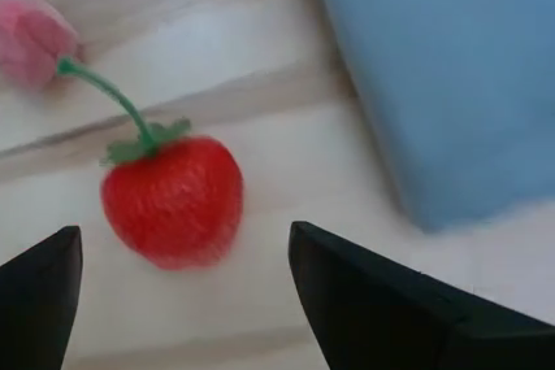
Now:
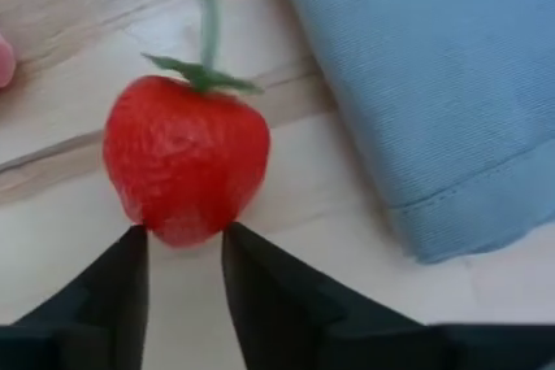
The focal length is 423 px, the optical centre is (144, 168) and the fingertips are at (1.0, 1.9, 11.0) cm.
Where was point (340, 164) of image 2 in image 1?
[358, 147]
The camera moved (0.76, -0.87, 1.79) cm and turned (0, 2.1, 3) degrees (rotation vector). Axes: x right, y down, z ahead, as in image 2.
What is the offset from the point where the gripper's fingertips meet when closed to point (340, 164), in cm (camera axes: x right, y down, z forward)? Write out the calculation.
Match in image 1: (358, 147)
Lens distortion: small
Without the rotation = (358, 147) rotated by (0, -2.1, -3) degrees = (338, 137)
Disparity in y = 137 - 164 = -27 px
Pixels from centre = 137 - 168 = -31 px
Depth = (focal length × move down - pixels from centre × move ahead) / disparity = (423 × (-0.87) - (-31) × 1.79) / (-27) = (-368.01 - (-55.49)) / (-27) = -312.52 / (-27) = 11.6 cm
Right of the camera = (x - centre x) × depth / focal length = (340 - 144) × 11.6 / 423 = 5.4 cm
Down from the camera = (y - centre y) × depth / focal length = (164 - 168) × 11.6 / 423 = -0.1 cm
From the fingertips = (right, down, depth) - fingertips = (5.4, -0.1, 11.6) - (1.0, 1.9, 11.0) = (4.4, -2.0, 0.6) cm
Is that point where the fingertips would close? maybe
